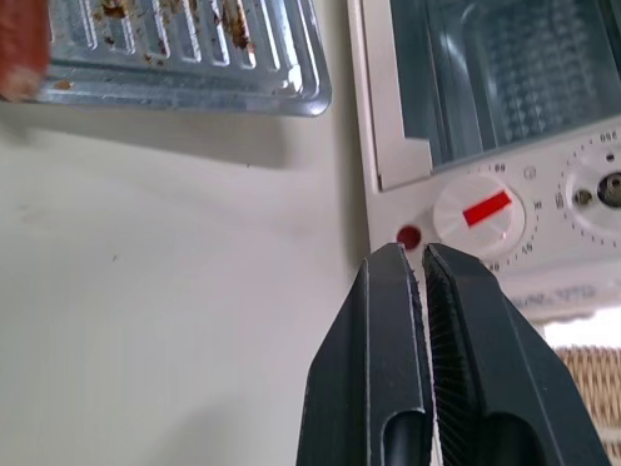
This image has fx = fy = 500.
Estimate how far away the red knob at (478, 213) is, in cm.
21.7
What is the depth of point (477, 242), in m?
0.223
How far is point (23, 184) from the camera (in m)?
0.137
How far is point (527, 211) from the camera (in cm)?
21.7
